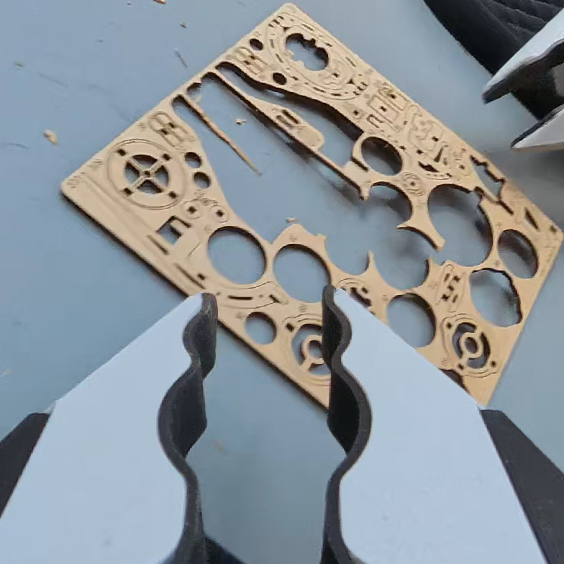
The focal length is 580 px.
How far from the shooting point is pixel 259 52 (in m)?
0.280

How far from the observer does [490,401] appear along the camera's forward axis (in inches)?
9.85

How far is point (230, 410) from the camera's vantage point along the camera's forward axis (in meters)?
0.197

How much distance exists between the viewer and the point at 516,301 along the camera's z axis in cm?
28.6

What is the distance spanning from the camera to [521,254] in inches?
11.99

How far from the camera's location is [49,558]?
67mm
